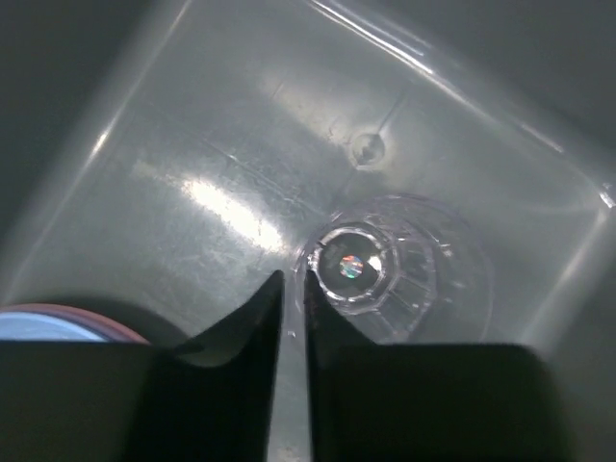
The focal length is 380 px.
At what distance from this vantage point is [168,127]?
0.233 meters

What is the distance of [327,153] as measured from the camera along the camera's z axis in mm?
229

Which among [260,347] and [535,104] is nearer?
[260,347]

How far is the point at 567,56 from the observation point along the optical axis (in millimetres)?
172

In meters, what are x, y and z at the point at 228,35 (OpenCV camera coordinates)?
(-0.048, -0.122, 0.229)

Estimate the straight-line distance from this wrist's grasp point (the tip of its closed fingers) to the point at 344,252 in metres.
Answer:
0.086

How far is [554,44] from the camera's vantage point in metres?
0.170

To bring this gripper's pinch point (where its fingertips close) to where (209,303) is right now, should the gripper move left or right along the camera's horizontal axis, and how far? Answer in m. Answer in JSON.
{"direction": "left", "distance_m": 0.055}

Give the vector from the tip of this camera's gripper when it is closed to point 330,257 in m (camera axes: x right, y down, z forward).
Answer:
(0.020, -0.003, 0.082)

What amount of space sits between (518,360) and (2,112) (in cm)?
24.1

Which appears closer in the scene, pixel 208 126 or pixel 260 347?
pixel 260 347

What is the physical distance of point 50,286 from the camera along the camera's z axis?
23.8cm

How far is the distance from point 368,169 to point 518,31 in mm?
99

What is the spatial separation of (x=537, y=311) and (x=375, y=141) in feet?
0.467

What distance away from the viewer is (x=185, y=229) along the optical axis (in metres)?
0.235

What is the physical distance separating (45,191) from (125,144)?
0.058 meters

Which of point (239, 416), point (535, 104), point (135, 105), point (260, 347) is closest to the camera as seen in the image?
point (239, 416)

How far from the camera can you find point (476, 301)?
22.9cm

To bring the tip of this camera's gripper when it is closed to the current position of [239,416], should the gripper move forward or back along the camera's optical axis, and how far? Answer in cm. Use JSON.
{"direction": "back", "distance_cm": 8.5}

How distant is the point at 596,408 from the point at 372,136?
0.179 metres

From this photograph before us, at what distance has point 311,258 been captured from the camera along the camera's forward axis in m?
0.231

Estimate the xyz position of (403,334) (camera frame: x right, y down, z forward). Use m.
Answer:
(0.058, 0.061, 0.230)

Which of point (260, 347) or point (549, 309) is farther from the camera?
point (549, 309)

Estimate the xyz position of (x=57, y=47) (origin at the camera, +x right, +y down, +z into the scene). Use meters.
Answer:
(-0.129, -0.096, 0.192)

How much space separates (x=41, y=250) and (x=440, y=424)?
0.275 metres

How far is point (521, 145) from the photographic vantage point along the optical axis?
0.224 m

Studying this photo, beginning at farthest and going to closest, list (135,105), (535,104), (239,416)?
(135,105) → (535,104) → (239,416)
